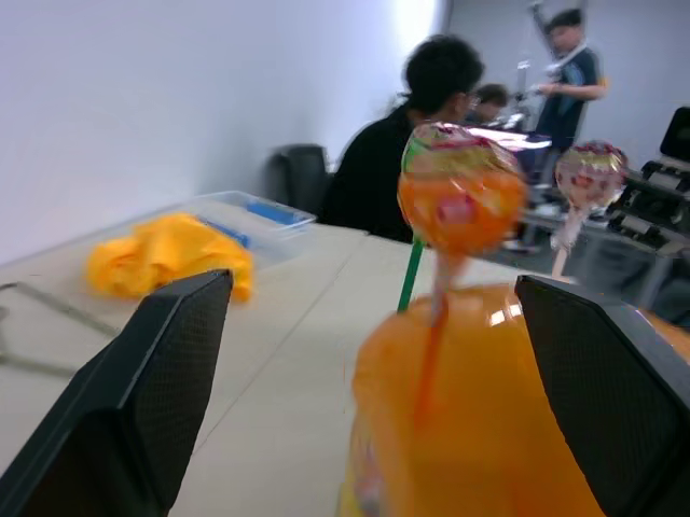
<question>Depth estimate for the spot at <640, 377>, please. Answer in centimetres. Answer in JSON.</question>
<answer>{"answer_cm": 6.3}</answer>
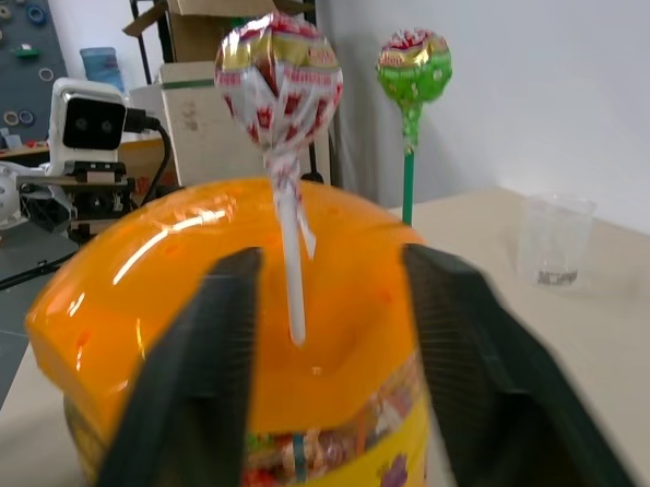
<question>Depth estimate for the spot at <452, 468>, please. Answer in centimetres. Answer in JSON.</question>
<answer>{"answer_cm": 7.5}</answer>
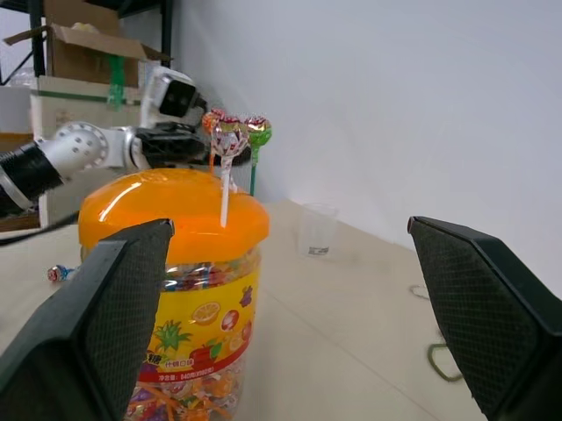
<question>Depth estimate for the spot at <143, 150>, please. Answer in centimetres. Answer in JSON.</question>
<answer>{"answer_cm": 36.7}</answer>
